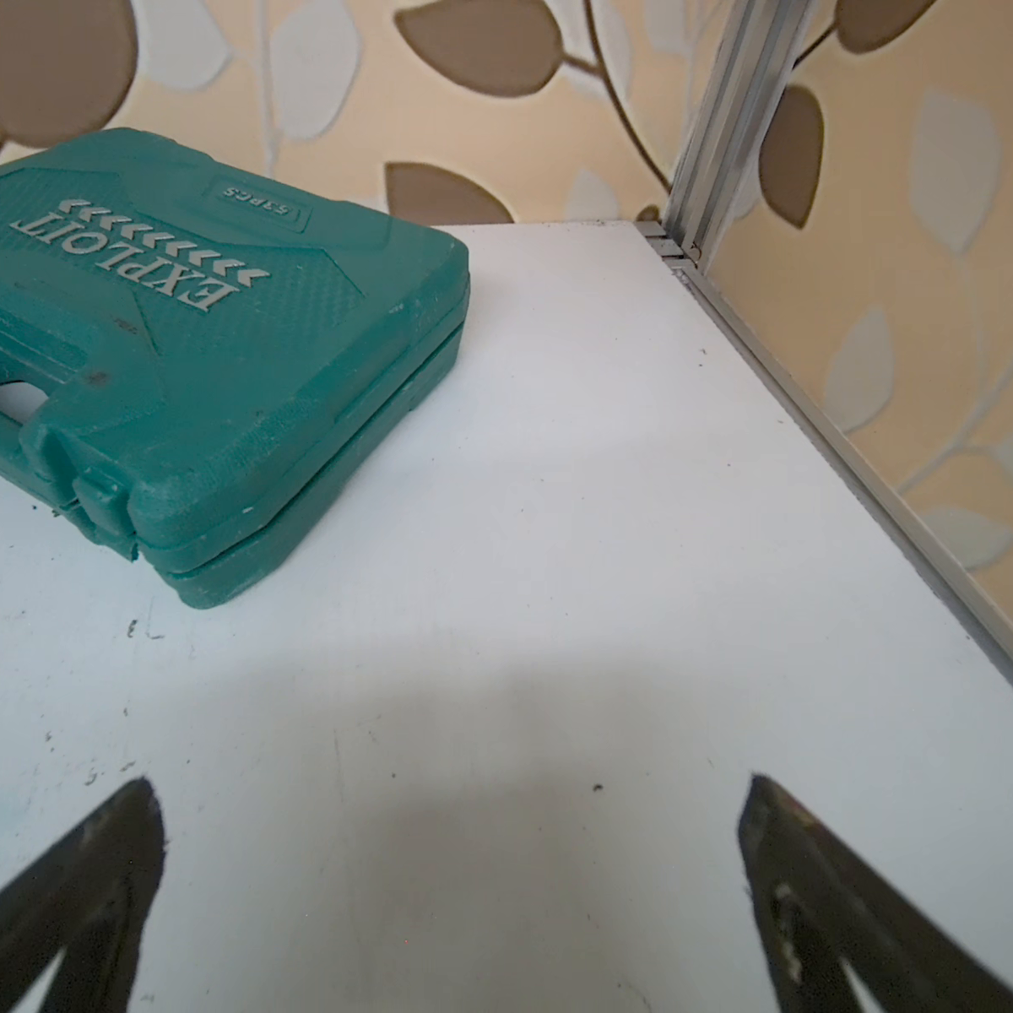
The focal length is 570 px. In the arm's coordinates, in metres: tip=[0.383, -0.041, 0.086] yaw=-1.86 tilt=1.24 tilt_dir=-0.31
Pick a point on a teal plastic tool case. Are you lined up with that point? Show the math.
Teal plastic tool case: at (116, 368)
Going straight down, the gripper lands at: (430, 919)
Gap right in the picture ~ -0.111 m
Gap up in the picture ~ 0.131 m
Picture right, in the arm's axes = (cos(yaw), sin(yaw)) = (cos(-1.86), sin(-1.86)) = (-0.285, -0.958)
Picture up, in the arm's axes = (-sin(yaw), cos(yaw)) = (0.958, -0.285)
Move = gap right * picture right + gap up * picture up = -0.111 * (-0.285, -0.958) + 0.131 * (0.958, -0.285) = (0.157, 0.069) m
Goal = tip + move = (0.383, -0.041) + (0.157, 0.069) = (0.540, 0.028) m
Length of the move = sqrt(0.157**2 + 0.069**2) = 0.171 m
Lined up (within 0.02 m)? 0.171 >= 0.02, so no
